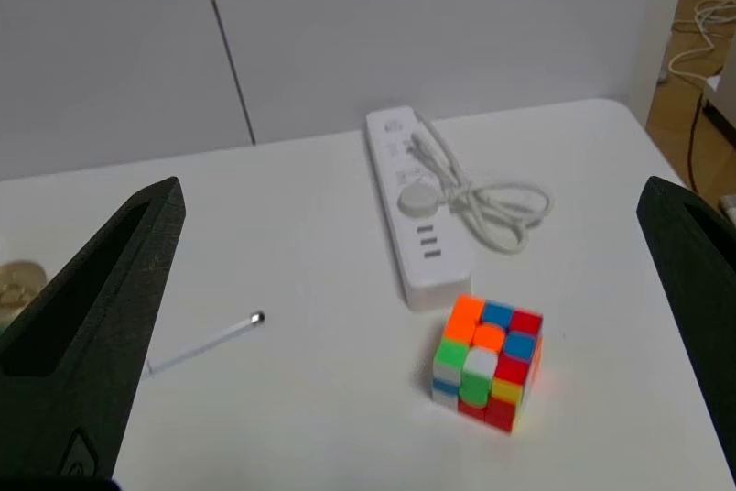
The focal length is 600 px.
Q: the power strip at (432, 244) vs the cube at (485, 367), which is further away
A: In this photo, of the power strip at (432, 244) and the cube at (485, 367), the more distant one is the power strip.
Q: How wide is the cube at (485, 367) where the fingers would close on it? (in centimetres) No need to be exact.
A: The estimated width of the cube at (485, 367) is 6 cm.
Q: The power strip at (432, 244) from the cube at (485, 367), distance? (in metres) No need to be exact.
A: From the power strip at (432, 244) to the cube at (485, 367) it is 0.14 m.
